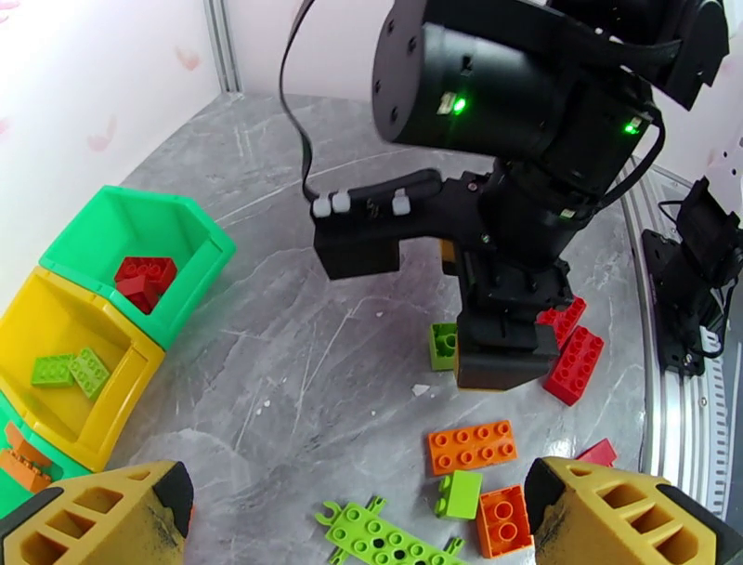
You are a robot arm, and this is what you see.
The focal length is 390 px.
[request] Does moving the yellow bin seen at (52, 319) to the image centre require increasing its x-coordinate?
[reply] yes
[request] During a right-to-left gripper sweep in the camera's view, is the red lego seen at (566, 383) reached before or after the gripper's present spot?
[reply] before
